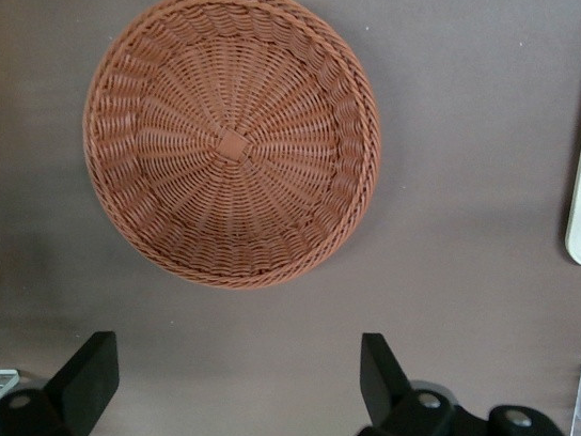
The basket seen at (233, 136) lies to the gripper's left.
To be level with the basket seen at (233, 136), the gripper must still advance 29.4 centimeters.
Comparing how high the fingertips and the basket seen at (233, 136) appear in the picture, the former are lower.
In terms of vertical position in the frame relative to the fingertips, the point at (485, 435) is further down.
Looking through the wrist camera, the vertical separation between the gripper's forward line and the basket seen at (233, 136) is 7.9 centimeters up.
